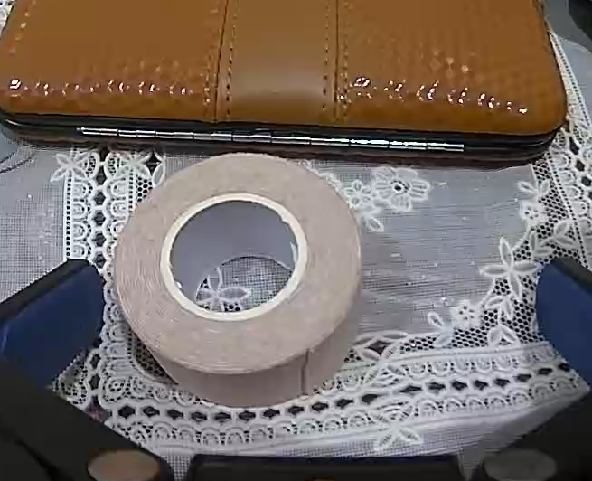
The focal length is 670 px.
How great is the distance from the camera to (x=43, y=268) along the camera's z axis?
147 mm

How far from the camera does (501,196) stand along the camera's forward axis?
0.160 m

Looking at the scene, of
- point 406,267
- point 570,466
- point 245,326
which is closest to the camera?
point 570,466

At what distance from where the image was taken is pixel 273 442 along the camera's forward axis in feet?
0.422

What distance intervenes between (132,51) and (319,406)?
0.094 m

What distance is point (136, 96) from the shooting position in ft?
0.504

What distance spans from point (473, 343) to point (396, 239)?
0.100ft

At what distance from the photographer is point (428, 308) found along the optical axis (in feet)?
0.472

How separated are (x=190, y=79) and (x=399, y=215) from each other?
0.193 feet

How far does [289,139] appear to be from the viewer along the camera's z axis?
0.159 m

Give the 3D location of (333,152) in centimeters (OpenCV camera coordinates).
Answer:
(0.9, -2.1, 16.1)

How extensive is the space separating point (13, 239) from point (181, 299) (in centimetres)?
5.4

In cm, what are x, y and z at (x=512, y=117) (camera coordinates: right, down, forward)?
(5.2, -2.9, 15.5)

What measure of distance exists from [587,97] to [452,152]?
0.166ft

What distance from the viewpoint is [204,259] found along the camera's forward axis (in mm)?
138

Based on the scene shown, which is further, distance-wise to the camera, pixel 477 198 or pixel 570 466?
pixel 477 198

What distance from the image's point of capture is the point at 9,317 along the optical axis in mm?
104

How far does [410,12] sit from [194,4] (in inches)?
2.24

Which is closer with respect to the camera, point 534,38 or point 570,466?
point 570,466

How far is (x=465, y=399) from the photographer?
0.429ft

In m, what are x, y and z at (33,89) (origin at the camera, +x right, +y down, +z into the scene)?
(-0.065, -0.035, 0.153)

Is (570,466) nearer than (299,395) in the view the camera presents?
Yes

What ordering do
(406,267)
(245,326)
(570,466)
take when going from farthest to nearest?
(406,267)
(245,326)
(570,466)
